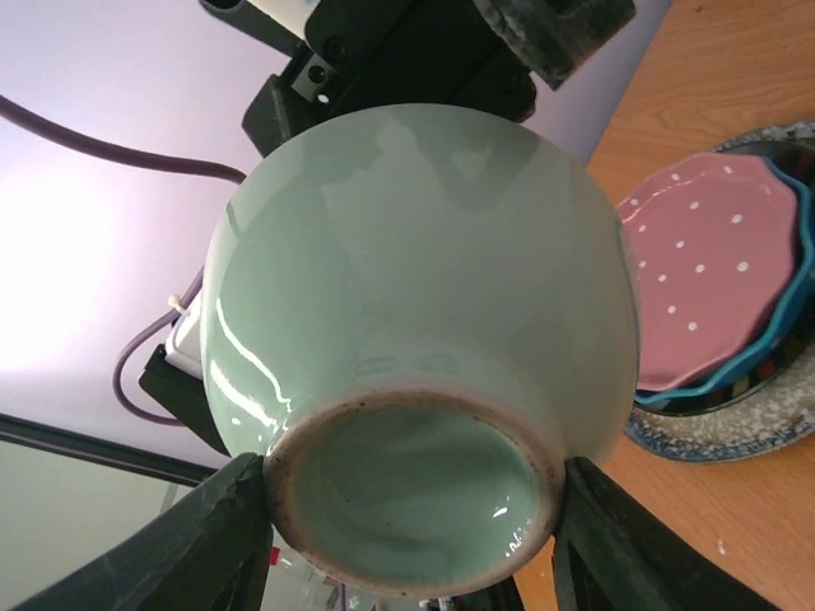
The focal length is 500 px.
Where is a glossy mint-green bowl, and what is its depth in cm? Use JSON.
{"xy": [420, 321], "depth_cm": 8.1}
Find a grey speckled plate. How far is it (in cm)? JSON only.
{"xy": [762, 423], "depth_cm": 31.4}
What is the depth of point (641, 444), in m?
0.40
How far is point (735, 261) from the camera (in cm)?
33.6
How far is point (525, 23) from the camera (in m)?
0.08
